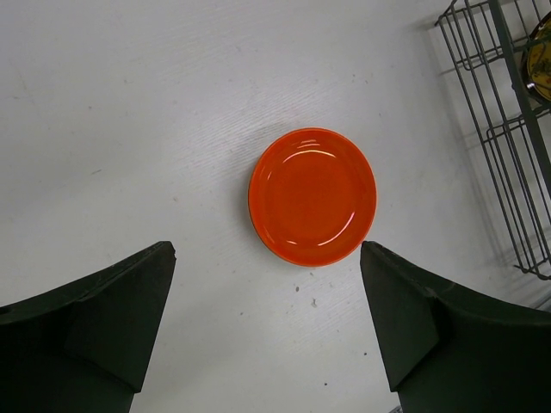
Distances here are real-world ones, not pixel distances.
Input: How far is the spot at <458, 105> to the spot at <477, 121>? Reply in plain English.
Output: Close to 37 millimeters.
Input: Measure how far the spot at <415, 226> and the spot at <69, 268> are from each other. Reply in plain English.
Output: Straight line: 403 millimeters.
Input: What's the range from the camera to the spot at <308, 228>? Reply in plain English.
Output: 383 millimeters.
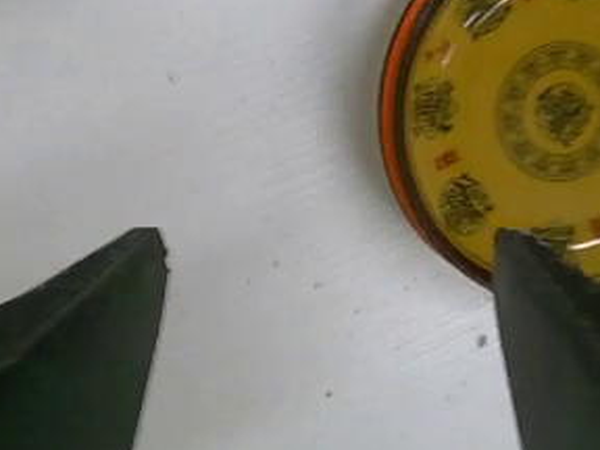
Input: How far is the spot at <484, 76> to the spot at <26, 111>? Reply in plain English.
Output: Close to 170 millimeters.
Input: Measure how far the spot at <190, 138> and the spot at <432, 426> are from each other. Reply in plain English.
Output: Straight line: 163 millimeters.
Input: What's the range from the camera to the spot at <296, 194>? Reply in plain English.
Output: 327 millimeters.
